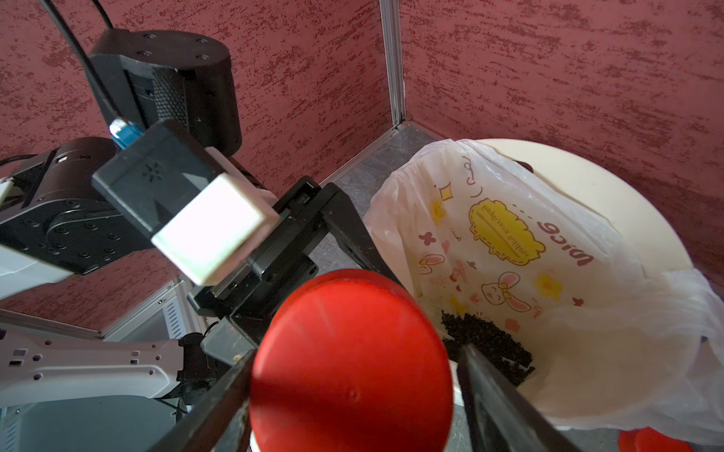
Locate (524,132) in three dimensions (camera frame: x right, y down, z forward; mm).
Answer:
(366, -182, 556)

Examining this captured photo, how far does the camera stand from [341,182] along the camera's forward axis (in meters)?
0.741

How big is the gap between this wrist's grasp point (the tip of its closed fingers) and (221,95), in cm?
15.8

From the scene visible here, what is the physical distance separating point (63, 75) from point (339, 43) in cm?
50.1

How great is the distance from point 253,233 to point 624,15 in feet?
1.759

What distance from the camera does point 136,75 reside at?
0.135 metres

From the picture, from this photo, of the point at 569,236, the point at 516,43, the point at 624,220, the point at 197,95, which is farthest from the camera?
the point at 516,43

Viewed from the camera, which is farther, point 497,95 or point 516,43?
point 497,95

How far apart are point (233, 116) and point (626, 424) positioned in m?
0.333

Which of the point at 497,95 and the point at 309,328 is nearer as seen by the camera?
the point at 309,328

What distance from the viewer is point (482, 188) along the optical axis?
0.323m

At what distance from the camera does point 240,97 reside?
21.27 inches

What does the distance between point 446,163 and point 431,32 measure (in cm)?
44.8

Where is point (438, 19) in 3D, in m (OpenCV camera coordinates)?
(0.178, -0.413, 0.557)

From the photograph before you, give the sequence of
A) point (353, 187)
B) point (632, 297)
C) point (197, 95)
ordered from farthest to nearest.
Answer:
point (353, 187), point (632, 297), point (197, 95)

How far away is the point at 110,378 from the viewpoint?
0.319 metres

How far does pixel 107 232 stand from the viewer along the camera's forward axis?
0.166 m

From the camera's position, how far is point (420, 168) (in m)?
0.308

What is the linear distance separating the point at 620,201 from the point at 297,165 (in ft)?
2.154

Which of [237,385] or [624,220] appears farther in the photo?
[624,220]

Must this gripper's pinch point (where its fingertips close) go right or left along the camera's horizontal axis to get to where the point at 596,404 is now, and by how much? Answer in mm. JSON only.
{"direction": "right", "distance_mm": 177}

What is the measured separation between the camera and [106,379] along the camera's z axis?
1.039 feet

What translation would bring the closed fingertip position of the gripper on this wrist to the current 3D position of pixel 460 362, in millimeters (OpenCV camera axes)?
(38, -1, 1)

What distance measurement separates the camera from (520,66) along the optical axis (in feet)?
1.584

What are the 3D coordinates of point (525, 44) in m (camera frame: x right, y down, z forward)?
(0.301, -0.294, 0.452)

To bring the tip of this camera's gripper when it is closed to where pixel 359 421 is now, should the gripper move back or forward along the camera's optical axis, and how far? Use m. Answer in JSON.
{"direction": "back", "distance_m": 0.021}

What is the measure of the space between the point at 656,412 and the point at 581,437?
289 millimetres
